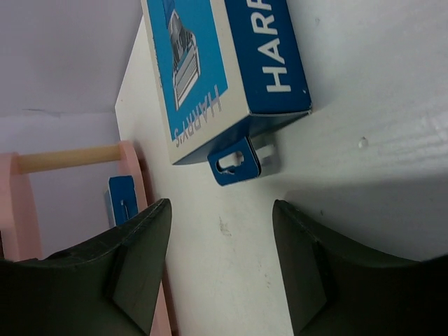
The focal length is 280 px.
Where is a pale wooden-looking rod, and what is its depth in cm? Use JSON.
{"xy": [64, 159], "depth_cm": 44.2}
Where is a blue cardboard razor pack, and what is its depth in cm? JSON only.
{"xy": [226, 57], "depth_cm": 11.5}
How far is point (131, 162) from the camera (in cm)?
42.4
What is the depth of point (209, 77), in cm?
13.1
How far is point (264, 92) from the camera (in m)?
0.110
